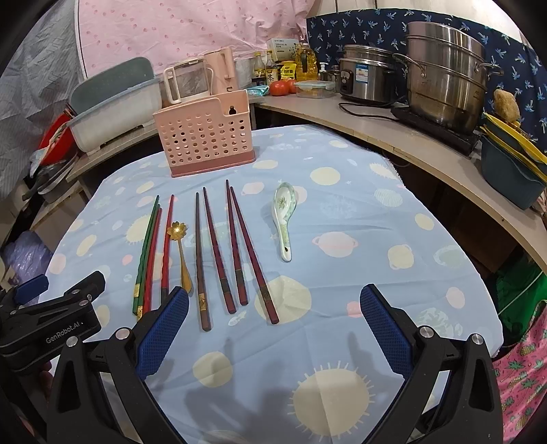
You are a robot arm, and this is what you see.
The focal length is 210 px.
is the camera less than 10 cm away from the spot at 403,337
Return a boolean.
true
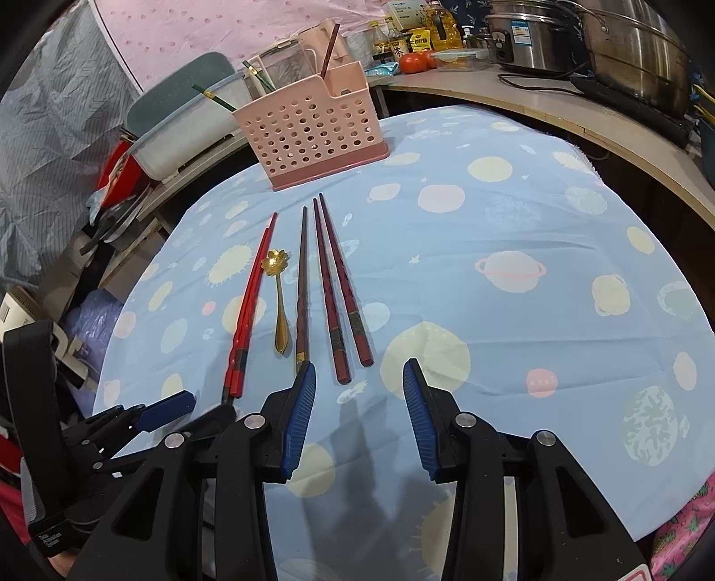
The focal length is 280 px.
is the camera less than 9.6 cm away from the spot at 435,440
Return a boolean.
true
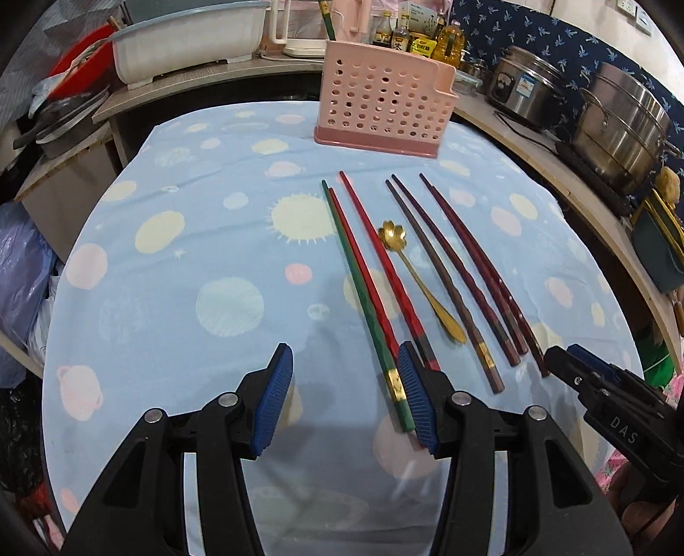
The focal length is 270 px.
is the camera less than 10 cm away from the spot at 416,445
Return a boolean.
false
